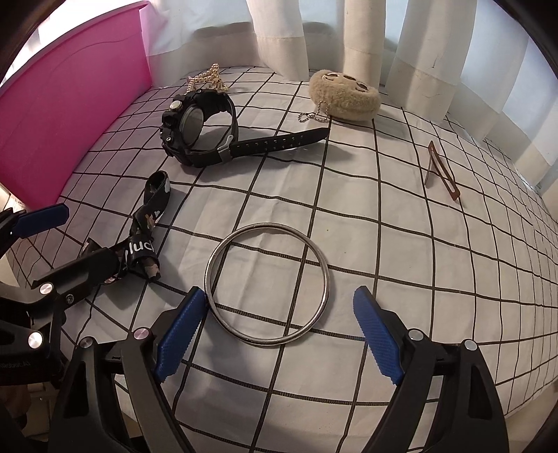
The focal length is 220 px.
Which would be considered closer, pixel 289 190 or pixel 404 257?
pixel 404 257

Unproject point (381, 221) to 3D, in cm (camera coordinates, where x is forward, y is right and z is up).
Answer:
(13.7, 7.0, 1.1)

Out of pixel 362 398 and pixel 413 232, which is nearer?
pixel 362 398

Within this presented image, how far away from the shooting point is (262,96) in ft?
0.695

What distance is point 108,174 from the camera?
167 millimetres

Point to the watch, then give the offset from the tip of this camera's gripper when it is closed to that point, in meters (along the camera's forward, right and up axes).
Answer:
[198, 128], offset (0.034, -0.073, 0.132)

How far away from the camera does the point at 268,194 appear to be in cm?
14.6

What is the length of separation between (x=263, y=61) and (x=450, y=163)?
0.985 feet

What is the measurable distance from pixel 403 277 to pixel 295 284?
70 mm

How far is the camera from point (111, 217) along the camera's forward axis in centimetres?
14.2

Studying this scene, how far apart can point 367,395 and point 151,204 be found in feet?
0.588

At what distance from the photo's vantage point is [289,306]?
0.113m

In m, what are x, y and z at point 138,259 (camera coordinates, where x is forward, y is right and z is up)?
(0.102, -0.080, -0.013)

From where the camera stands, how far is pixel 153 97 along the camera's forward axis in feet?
0.795

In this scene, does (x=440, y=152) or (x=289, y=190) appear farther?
(x=440, y=152)

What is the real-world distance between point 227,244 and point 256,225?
0.068ft

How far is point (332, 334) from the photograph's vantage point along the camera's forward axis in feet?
0.347

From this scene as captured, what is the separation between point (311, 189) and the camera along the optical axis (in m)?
0.148
